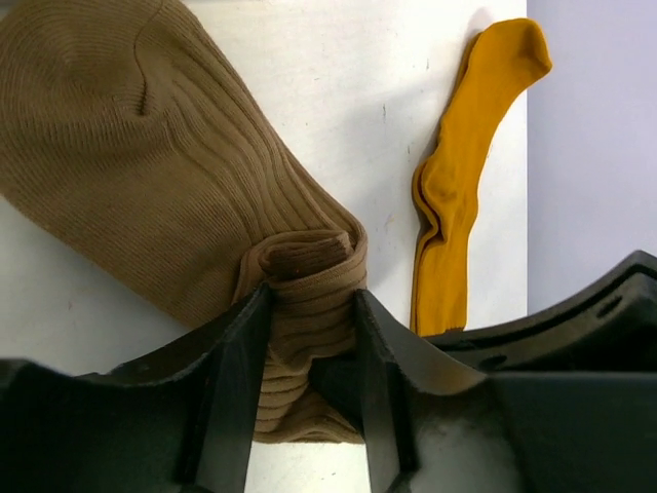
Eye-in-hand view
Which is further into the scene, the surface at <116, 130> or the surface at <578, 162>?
surface at <578, 162>
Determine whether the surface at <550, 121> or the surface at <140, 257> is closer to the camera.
surface at <140, 257>
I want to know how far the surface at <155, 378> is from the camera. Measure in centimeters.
6.5
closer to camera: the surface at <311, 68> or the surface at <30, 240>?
surface at <30, 240>
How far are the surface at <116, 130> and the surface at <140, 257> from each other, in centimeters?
3.8
